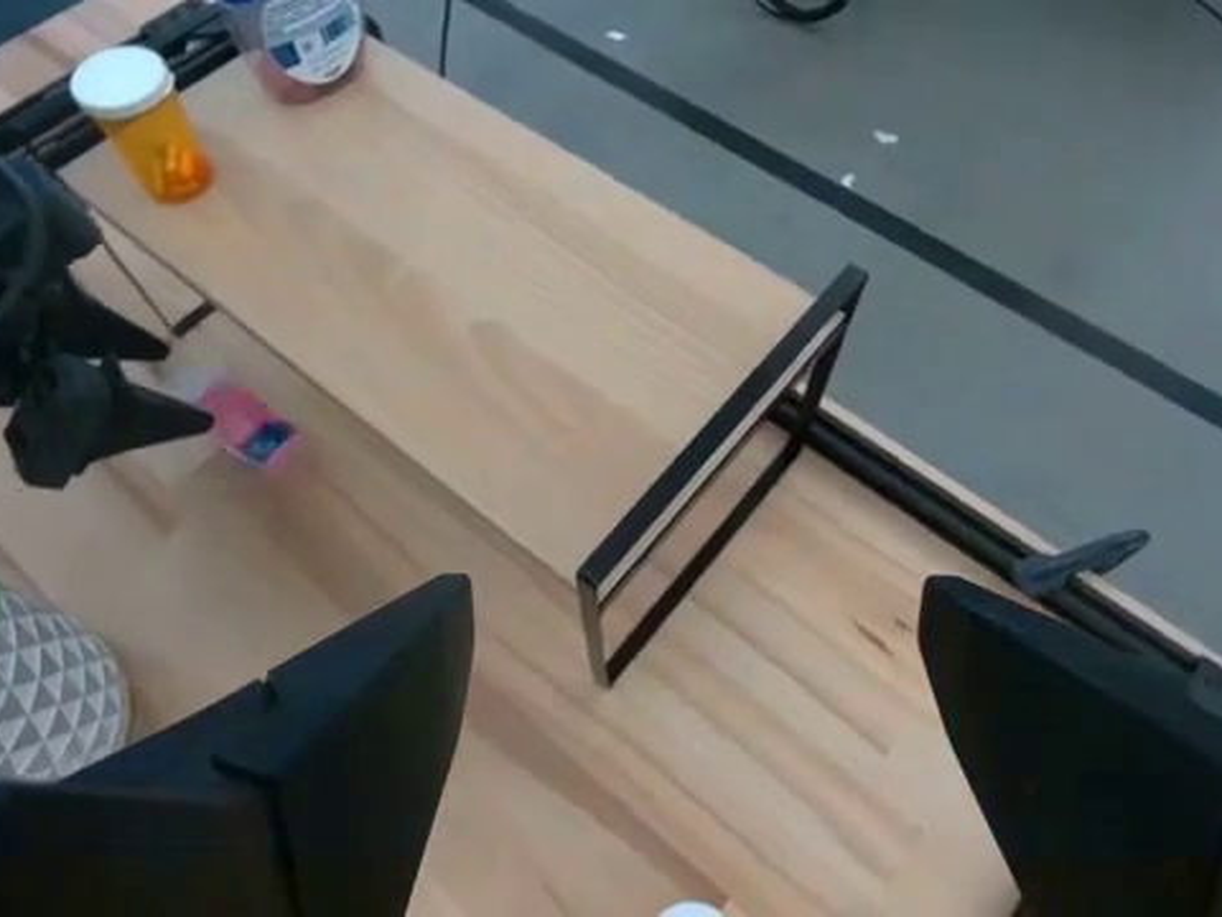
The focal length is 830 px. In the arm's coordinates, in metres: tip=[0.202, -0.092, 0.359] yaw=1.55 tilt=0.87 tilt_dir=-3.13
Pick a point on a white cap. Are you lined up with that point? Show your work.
White cap: pixel (120, 80)
Going straight down, the gripper lands at: (669, 848)
Gap right in the picture ≈ -0.268 m
Gap up in the picture ≈ 0.327 m
Picture right, in the arm's axes = (cos(yaw), sin(yaw)) = (cos(1.55), sin(1.55)) = (0.021, 1.000)
Picture up, in the arm's axes = (-sin(yaw), cos(yaw)) = (-1.000, 0.021)
Move = gap right · picture right + gap up · picture up = -0.268 · (0.021, 1.000) + 0.327 · (-1.000, 0.021) = (-0.333, -0.261) m
New position = tip + move = (0.202, -0.092) + (-0.333, -0.261) = (-0.131, -0.353) m
Distance to move = √((-0.333)² + (-0.261)²) = 0.423 m
Lined up (within 0.02 m)? 0.423 ≥ 0.02, so no
